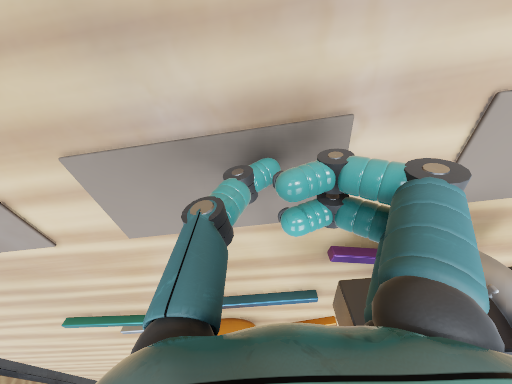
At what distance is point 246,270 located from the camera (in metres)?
0.232

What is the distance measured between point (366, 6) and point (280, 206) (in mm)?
126

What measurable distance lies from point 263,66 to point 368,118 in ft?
0.238

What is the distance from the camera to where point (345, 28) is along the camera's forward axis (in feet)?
0.303

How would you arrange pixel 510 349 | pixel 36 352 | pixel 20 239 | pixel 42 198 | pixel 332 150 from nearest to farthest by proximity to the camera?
pixel 332 150
pixel 510 349
pixel 42 198
pixel 20 239
pixel 36 352

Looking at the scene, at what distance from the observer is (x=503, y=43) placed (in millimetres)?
97

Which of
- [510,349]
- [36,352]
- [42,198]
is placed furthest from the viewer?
[36,352]

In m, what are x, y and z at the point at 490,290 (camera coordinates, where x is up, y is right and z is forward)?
(-0.060, 0.144, 0.116)

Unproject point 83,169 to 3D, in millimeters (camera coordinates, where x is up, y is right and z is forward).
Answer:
(16, -124, 136)

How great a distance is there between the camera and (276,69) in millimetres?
103

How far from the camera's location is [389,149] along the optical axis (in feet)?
0.436

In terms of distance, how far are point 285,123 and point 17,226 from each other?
0.831 ft

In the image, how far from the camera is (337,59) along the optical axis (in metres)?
0.100

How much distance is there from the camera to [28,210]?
0.542 ft

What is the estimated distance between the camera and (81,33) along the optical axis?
9.2 centimetres

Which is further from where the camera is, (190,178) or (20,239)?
(20,239)

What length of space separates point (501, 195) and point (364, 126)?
143 millimetres

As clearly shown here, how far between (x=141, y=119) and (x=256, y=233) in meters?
0.133

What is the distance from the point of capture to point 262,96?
0.363 ft

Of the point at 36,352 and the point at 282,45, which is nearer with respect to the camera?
the point at 282,45

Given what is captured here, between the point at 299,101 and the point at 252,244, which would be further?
the point at 252,244

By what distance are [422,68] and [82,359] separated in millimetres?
860

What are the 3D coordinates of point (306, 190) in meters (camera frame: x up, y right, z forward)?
(0.001, 0.021, 0.080)
